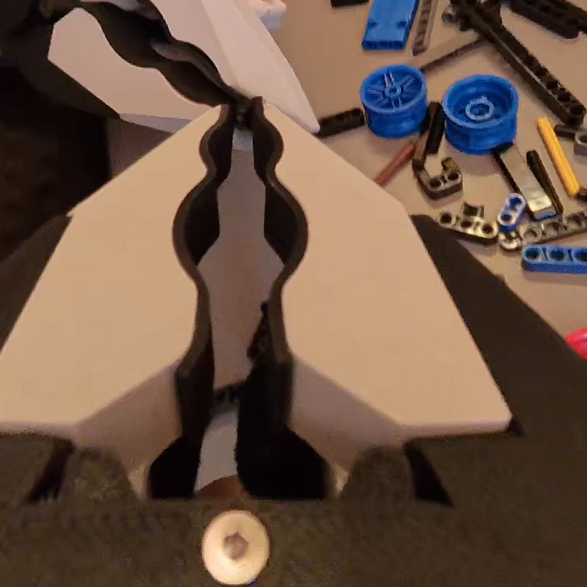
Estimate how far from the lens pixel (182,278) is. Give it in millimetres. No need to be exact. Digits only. 83
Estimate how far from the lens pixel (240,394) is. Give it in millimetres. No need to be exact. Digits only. 228
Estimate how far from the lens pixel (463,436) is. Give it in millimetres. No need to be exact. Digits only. 71
